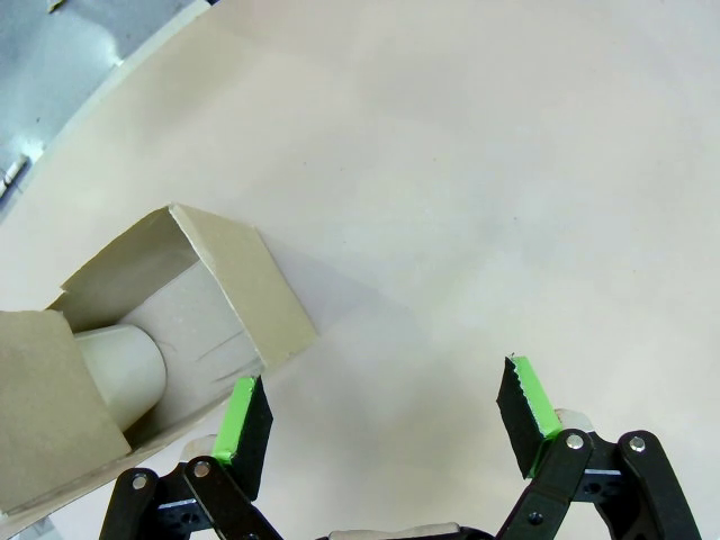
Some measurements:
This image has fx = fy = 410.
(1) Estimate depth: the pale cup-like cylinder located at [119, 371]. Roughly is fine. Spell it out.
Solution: Twenty centimetres.
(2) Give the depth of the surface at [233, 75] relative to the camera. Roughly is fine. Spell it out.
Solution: Twenty-six centimetres.
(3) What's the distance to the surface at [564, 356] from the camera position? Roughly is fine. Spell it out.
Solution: Twenty-two centimetres.
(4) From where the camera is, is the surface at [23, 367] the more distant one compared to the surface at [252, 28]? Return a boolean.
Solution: False
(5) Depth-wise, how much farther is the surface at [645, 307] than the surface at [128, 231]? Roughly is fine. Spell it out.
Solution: Five centimetres.
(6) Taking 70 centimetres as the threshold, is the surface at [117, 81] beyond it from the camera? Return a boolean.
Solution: True
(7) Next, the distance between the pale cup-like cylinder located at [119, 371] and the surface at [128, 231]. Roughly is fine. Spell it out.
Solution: Nine centimetres.
